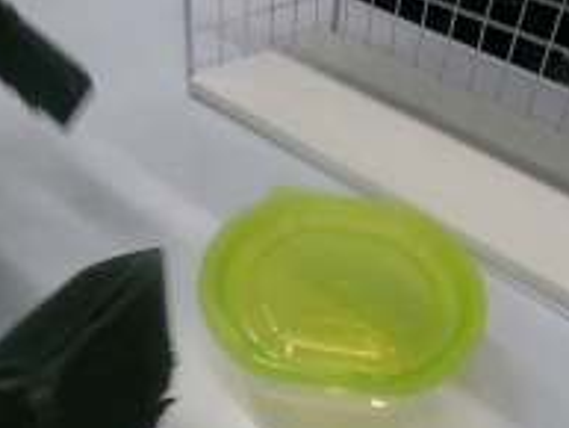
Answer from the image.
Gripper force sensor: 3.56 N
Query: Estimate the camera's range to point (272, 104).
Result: 17.4 in
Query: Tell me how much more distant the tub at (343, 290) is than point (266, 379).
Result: 2.1 in
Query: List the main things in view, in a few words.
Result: lidded plastic container, wire rack, black gripper fingers
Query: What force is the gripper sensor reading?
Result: The gripper force sensor reads 3.56 N.
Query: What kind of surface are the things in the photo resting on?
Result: They are resting on a smooth, pale surface that looks white or light grey.
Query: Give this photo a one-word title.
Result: Container
